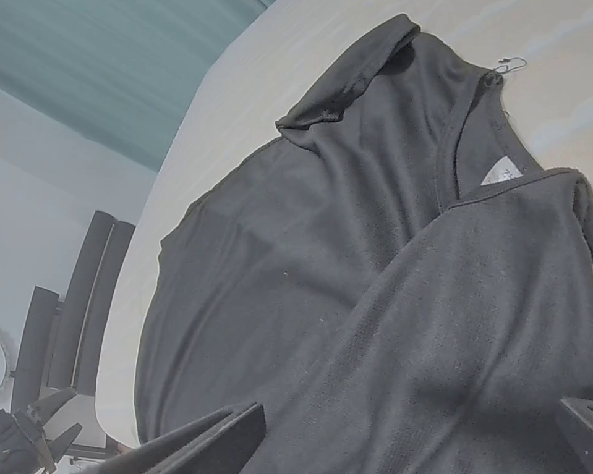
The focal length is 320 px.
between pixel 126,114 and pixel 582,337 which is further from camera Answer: pixel 126,114
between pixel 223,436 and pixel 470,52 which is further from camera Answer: pixel 470,52
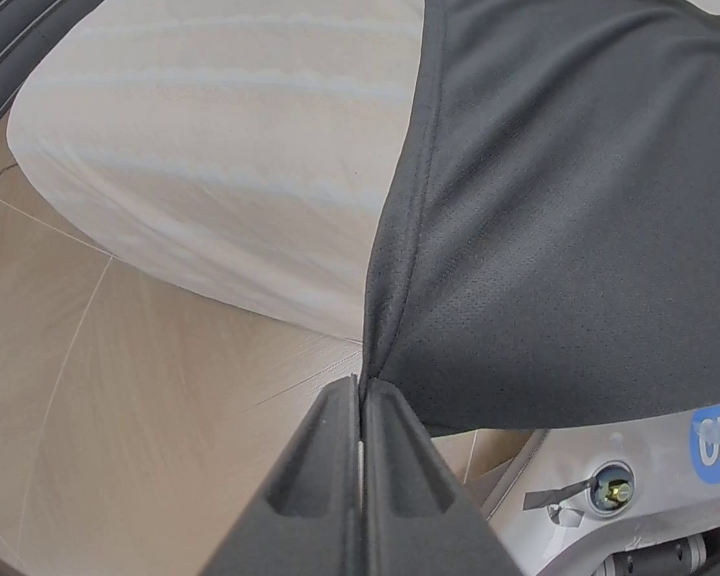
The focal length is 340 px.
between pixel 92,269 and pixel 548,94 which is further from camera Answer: pixel 92,269
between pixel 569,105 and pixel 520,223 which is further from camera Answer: pixel 569,105
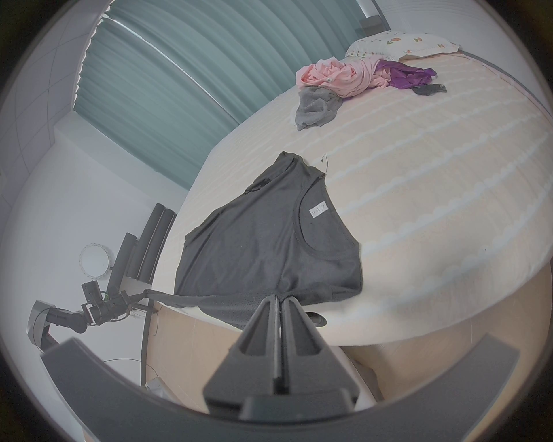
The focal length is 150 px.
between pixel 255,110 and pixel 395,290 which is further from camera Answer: pixel 255,110
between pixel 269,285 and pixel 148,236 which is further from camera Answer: pixel 148,236
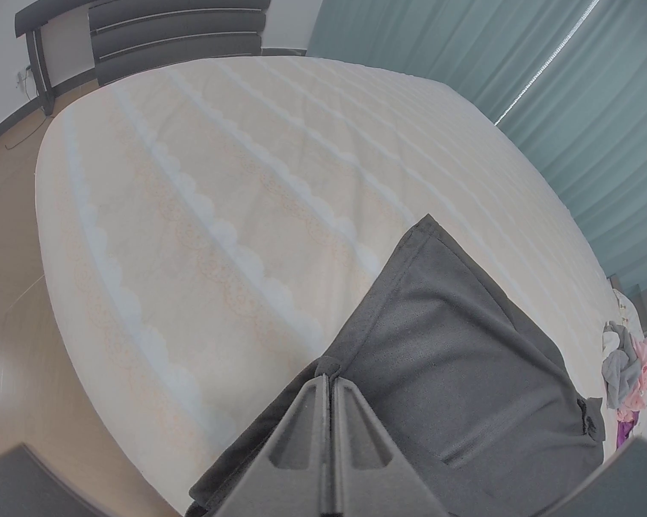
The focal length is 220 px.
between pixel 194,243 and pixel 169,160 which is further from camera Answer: pixel 169,160
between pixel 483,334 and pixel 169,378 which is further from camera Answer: pixel 483,334
